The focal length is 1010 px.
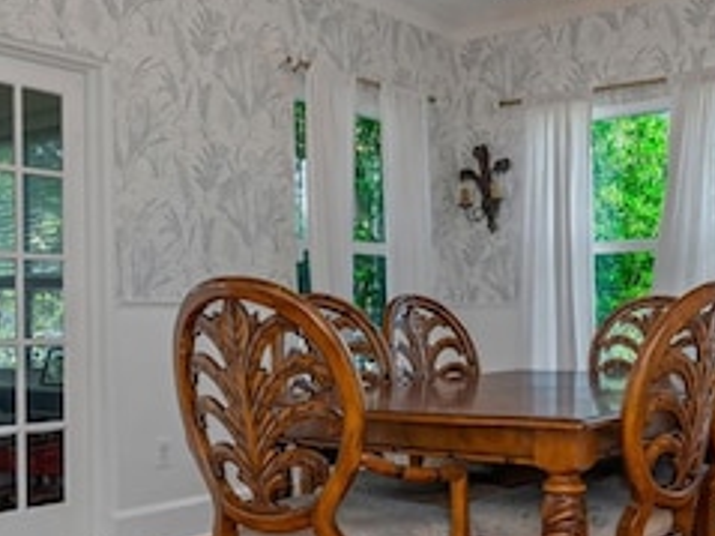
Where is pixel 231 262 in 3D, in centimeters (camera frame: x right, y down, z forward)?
(-56, -2, 457)

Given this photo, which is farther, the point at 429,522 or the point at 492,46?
the point at 492,46

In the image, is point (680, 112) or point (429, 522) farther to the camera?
point (680, 112)

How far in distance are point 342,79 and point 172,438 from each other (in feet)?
6.59

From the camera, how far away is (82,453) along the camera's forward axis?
13.4ft

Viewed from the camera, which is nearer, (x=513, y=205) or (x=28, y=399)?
(x=28, y=399)

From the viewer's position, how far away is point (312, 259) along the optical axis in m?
4.88

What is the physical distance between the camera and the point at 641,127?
17.6 feet

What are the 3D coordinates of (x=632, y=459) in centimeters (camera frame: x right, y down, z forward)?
(60, 42, 213)

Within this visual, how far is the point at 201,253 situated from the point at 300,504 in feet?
7.95

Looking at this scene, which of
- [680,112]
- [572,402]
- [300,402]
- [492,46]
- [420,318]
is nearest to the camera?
[300,402]

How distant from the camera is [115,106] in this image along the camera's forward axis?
417cm

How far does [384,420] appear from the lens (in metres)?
2.32

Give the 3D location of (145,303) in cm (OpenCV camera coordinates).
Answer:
(-87, 16, 421)

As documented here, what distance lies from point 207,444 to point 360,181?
3.34 m

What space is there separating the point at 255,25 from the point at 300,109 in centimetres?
47

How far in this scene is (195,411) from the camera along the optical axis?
219cm

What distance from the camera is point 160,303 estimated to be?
14.0ft

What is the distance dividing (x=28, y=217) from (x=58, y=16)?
30.5 inches

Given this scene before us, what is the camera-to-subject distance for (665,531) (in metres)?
2.36

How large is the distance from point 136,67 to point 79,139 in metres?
0.38

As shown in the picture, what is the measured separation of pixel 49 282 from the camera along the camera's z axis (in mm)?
4049

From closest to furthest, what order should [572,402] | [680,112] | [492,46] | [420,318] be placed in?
[572,402], [420,318], [680,112], [492,46]
